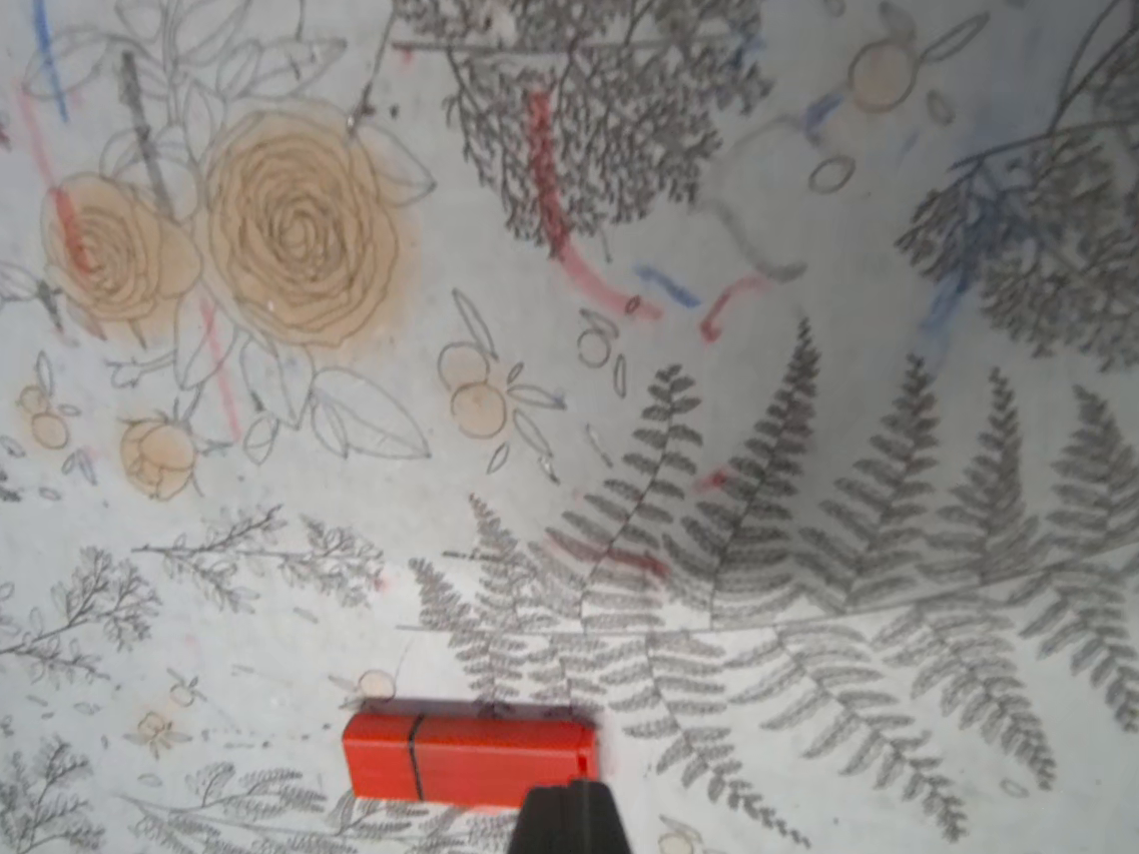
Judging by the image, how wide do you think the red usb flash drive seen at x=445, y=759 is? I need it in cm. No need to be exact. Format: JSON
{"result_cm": 2}
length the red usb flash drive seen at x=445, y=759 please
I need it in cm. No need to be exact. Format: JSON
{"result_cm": 6}
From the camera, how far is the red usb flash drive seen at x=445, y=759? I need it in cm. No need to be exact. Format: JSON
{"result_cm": 14}
